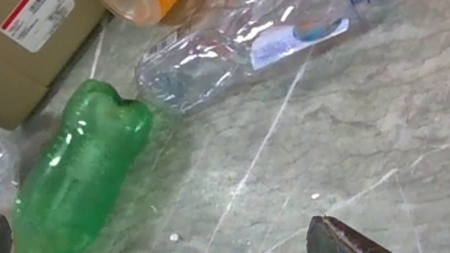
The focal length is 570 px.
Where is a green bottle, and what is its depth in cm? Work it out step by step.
Location: (70, 187)
Opposite edges: (29, 175), (107, 217)
Apparent span = √((107 − 29)² + (217 − 175)²) = 89 px
Real span ≈ 6.1 cm
Depth = focal length × real span / apparent span = 570 × 6.1 / 89 = 39.1 cm
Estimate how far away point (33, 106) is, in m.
0.50
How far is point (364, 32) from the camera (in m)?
0.35
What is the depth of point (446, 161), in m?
0.29
